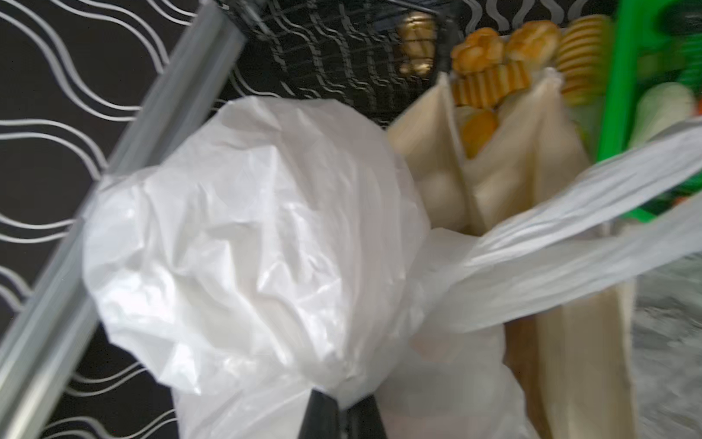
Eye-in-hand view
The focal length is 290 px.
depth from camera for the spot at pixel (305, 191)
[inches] 2.8 in
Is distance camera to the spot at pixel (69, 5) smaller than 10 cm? nope
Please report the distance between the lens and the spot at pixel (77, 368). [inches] 7.6 in
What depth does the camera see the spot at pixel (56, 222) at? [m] 0.172 m
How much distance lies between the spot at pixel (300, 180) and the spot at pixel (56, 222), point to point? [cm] 19.5 cm
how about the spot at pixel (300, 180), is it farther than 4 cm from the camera yep
